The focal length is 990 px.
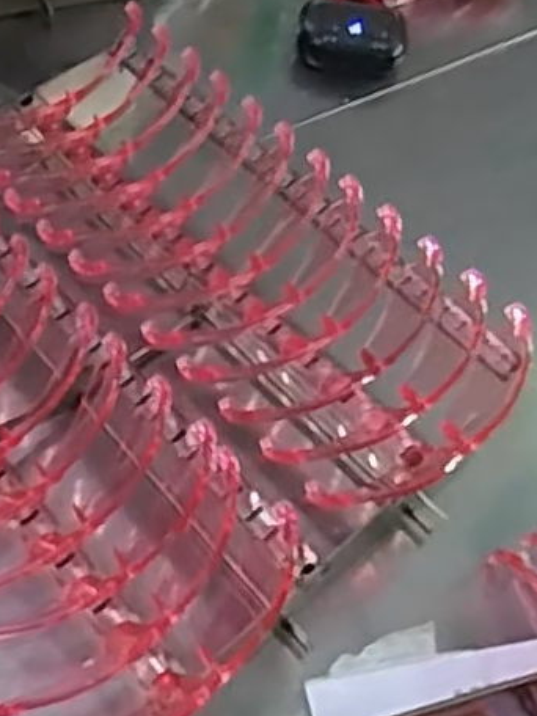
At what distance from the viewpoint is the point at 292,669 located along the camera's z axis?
471 mm

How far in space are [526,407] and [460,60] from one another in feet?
0.859

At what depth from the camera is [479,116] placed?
2.200 ft

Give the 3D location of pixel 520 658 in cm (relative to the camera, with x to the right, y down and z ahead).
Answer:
(11.2, 13.4, 48.3)

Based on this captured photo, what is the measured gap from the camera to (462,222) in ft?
2.037

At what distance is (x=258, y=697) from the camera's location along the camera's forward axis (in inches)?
18.41

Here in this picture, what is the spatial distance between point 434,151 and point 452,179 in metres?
0.027

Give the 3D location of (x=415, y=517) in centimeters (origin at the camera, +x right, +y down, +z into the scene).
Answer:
(7.1, 7.7, 51.3)

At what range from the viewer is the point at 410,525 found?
0.514 metres

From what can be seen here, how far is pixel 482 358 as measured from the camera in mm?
500

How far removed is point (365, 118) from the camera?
25.87 inches

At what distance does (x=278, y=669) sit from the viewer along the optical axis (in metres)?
0.476

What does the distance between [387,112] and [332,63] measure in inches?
2.06

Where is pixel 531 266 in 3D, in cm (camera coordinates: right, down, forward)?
(15.8, -5.7, 62.1)

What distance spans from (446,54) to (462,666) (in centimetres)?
42.1

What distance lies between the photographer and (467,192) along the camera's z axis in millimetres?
631
